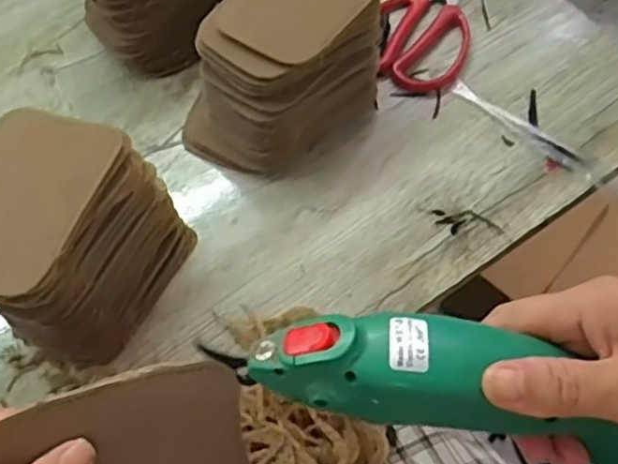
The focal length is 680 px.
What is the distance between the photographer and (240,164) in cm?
52.1

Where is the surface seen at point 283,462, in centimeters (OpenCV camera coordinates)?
(-1.6, 13.4, 39.9)

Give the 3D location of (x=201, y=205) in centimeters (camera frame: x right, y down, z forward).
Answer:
(-8.3, -2.0, 51.5)

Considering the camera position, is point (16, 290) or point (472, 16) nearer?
point (16, 290)

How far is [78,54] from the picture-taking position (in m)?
0.59

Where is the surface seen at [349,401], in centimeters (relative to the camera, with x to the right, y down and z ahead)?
(1.6, 7.0, 28.2)

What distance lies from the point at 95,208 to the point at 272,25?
178 mm

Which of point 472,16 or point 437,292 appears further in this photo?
point 472,16

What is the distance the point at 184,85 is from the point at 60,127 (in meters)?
0.18

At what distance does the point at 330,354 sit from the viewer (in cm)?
27.6

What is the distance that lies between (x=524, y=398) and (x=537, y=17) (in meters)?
0.44

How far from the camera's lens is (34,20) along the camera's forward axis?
0.61 meters

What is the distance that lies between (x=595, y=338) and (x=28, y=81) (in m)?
0.50

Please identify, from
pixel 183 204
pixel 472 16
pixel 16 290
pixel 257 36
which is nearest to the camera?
pixel 16 290

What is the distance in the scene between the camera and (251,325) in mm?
447

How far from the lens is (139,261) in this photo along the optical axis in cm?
44.7

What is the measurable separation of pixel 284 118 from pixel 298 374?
240 mm

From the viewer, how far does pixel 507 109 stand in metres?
0.56

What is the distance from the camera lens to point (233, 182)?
1.727 feet

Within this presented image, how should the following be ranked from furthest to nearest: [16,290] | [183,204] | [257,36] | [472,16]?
[472,16] → [183,204] → [257,36] → [16,290]

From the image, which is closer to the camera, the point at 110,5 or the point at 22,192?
the point at 22,192

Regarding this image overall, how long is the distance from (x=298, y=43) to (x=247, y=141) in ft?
0.28

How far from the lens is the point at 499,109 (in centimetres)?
55.2
